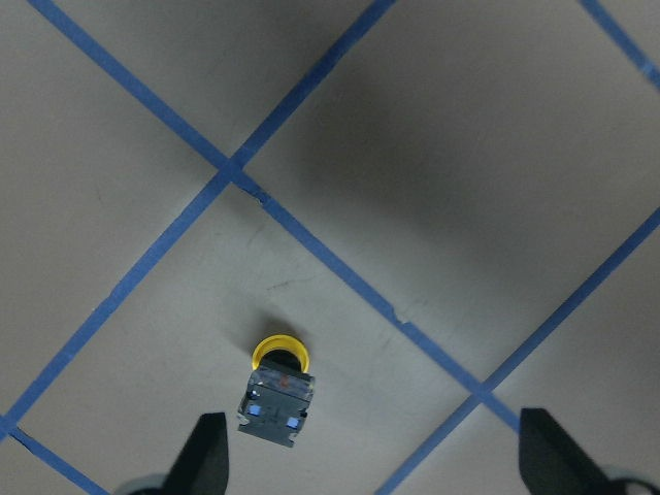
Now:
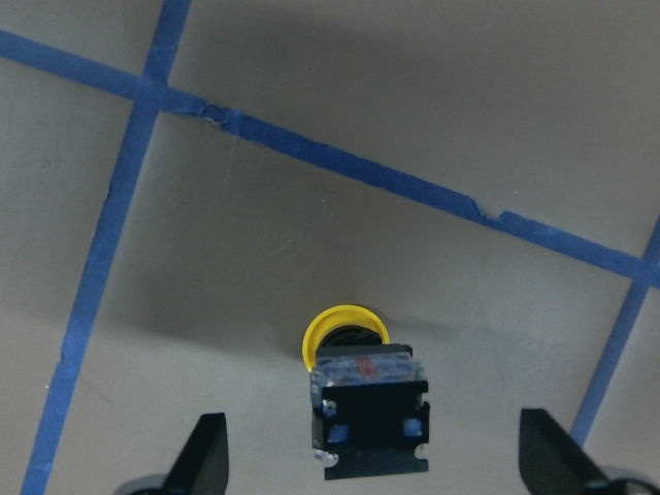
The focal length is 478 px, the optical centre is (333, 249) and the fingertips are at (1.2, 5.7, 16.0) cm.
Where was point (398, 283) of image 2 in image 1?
[328, 337]
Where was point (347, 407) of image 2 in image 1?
[264, 398]
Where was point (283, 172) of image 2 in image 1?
[286, 245]
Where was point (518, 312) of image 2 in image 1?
[393, 384]
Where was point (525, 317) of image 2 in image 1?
[396, 389]
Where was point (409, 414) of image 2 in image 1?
[294, 415]
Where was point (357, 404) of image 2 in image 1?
[270, 399]
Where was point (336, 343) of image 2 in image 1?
[274, 360]
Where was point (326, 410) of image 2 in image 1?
[252, 395]
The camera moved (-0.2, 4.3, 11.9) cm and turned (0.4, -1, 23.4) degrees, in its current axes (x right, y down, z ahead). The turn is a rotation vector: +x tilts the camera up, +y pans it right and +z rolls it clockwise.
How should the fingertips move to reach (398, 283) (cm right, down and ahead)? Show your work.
Match in image 1: (328, 337)
Lens distortion: small
With the camera's turn undone = (328, 337) rotated by (-0.4, 1, -23.4) degrees = (372, 333)
Shift in y = 333 - 283 = 50 px
Pixels from centre = 333 - 249 = 84 px
Depth = (focal length · move down - pixels from centre · move ahead) / shift = (478 · 4.3 - 84 · 11.9) / 50 = (2055.4 - 999.6) / 50 = 1055.8 / 50 = 21.1 cm
Right of the camera = (x - centre x) · depth / focal length = (398 - 333) · 21.1 / 478 = 2.9 cm
Down from the camera = (y - centre y) · depth / focal length = (283 - 249) · 21.1 / 478 = 1.5 cm
Offset = (right, down, depth) - fingertips = (2.9, 1.5, 21.1) - (1.2, 5.7, 16.0) = (1.7, -4.2, 5.1) cm
Between the fingers? no
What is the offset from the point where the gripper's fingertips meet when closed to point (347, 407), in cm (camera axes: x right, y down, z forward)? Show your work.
Match in image 1: (264, 398)
Lens distortion: small
With the camera's turn undone = (264, 398) rotated by (-0.4, 1, -23.4) degrees = (338, 415)
Shift in x = 338 - 347 = -9 px, too small to triangulate
Estimated depth ≈ 14.4 cm
Right of the camera = (x - centre x) · depth / focal length = (347 - 333) · 14.4 / 478 = 0.4 cm
Down from the camera = (y - centre y) · depth / focal length = (407 - 249) · 14.4 / 478 = 4.8 cm
Offset = (right, down, depth) - fingertips = (0.4, 4.8, 14.4) - (1.2, 5.7, 16.0) = (-0.8, -0.9, -1.6) cm
Between the fingers? maybe
